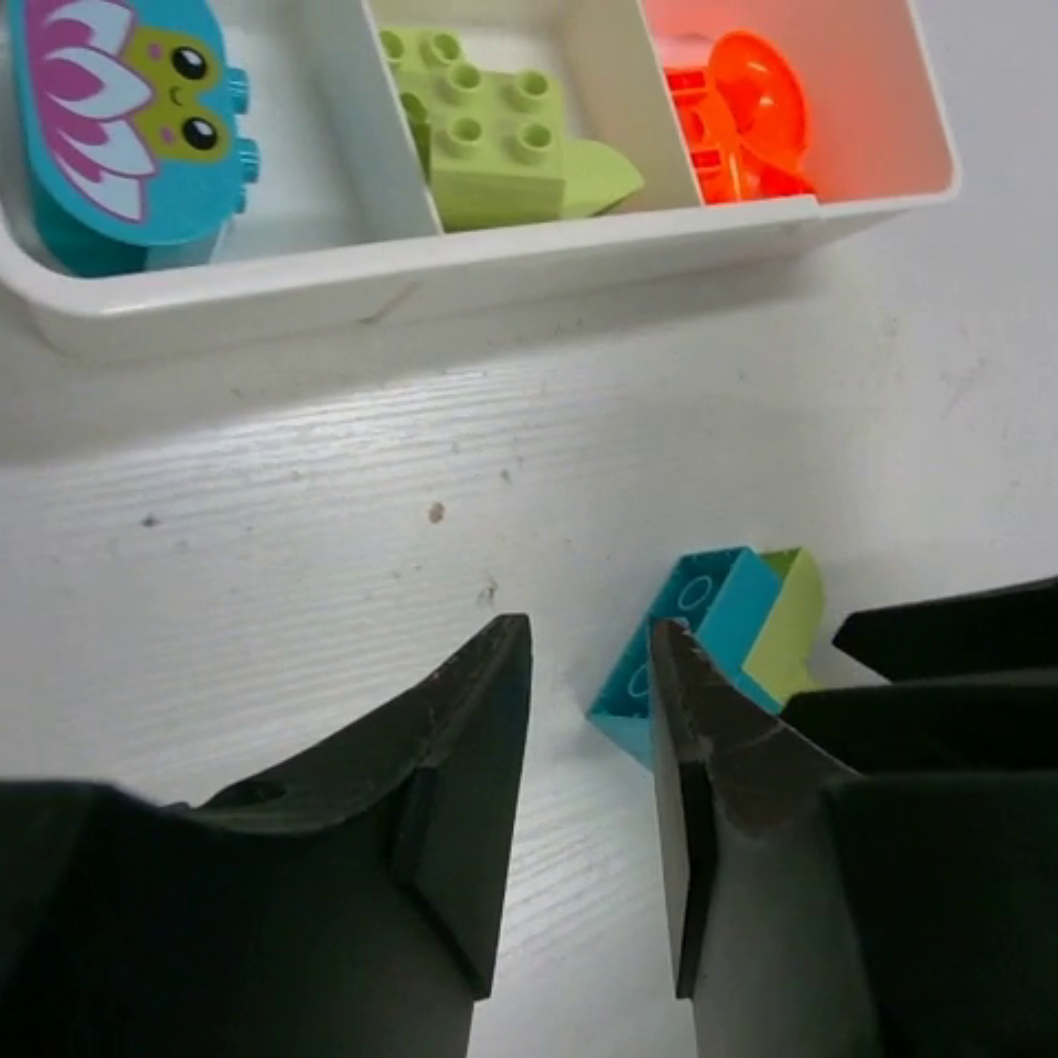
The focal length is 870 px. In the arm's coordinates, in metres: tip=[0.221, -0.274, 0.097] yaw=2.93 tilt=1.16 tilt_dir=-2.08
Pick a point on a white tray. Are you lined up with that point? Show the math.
White tray: at (884, 170)
Going straight down, the gripper lands at: (407, 658)
Error right in the image ≈ 0.155 m
Error up in the image ≈ 0.177 m
Image right, in the arm's axes = (cos(yaw), sin(yaw)) = (cos(2.93), sin(2.93)) = (-0.978, 0.210)
Image up, in the arm's axes = (-sin(yaw), cos(yaw)) = (-0.210, -0.978)
Move = error right · image right + error up · image up = 0.155 · (-0.978, 0.210) + 0.177 · (-0.210, -0.978) = (-0.189, -0.141) m
Goal = tip + move = (0.221, -0.274) + (-0.189, -0.141) = (0.032, -0.415) m
Distance to move = √((-0.189)² + (-0.141)²) = 0.236 m
Lined up (within 0.02 m)? 0.236 ≥ 0.02, so no
